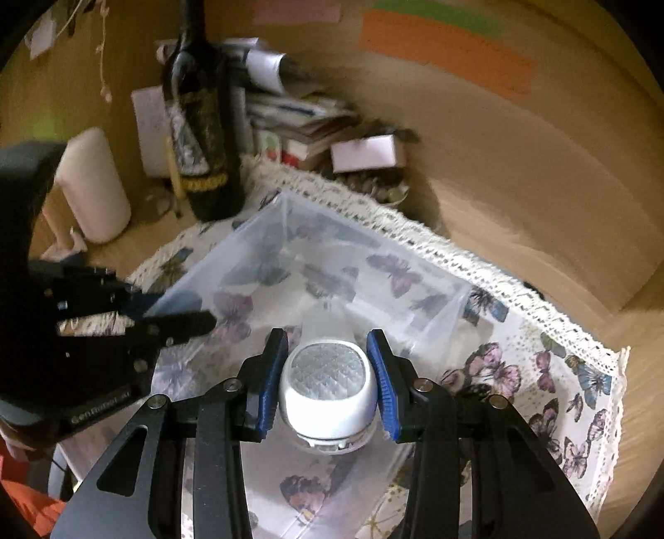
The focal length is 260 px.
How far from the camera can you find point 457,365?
0.653 ft

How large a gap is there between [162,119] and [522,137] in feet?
1.49

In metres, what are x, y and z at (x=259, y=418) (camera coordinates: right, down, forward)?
(-0.020, 0.043, 0.067)

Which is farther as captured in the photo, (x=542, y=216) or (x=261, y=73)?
(x=542, y=216)

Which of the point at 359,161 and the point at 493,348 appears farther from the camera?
the point at 359,161

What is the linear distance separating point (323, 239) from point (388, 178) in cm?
13.5

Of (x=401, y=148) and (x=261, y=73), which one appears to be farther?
(x=401, y=148)

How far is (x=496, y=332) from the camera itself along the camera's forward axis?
22.3cm

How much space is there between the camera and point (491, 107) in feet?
0.63

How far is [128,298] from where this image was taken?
12.5 centimetres

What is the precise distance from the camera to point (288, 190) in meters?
0.29

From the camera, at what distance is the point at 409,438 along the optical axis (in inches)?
2.47

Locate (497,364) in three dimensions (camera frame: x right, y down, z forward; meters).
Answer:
(0.170, 0.088, 0.201)

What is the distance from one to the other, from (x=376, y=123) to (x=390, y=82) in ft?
0.22

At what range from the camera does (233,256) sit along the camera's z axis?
0.18 metres

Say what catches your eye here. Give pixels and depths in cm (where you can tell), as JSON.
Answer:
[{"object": "white cylinder", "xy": [91, 187]}, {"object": "box", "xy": [286, 205], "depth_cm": 20.2}]

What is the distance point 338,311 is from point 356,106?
26.3 cm

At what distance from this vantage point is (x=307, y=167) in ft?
0.89
